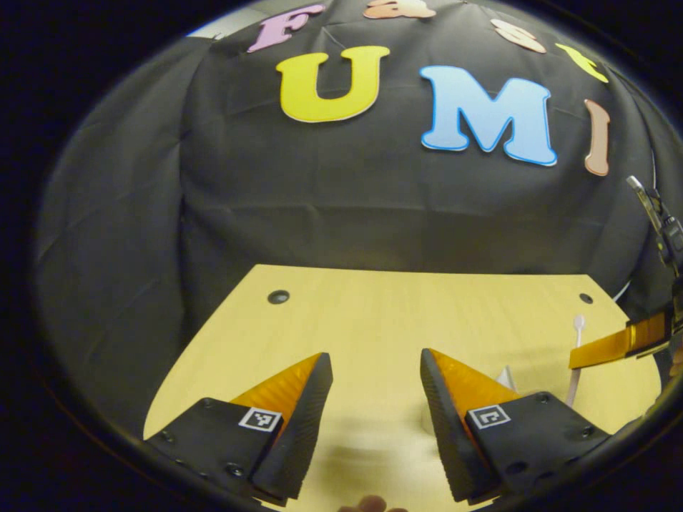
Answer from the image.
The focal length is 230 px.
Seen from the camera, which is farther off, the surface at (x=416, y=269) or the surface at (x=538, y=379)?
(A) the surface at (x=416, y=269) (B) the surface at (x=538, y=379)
A
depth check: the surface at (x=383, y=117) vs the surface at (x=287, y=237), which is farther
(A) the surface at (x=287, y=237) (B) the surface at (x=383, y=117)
A
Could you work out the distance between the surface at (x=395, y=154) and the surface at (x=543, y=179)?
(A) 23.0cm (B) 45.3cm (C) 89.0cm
B
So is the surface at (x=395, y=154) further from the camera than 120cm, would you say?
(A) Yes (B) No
B
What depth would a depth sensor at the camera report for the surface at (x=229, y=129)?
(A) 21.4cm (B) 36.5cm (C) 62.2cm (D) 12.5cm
C
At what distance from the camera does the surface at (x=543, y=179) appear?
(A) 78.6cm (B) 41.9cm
B
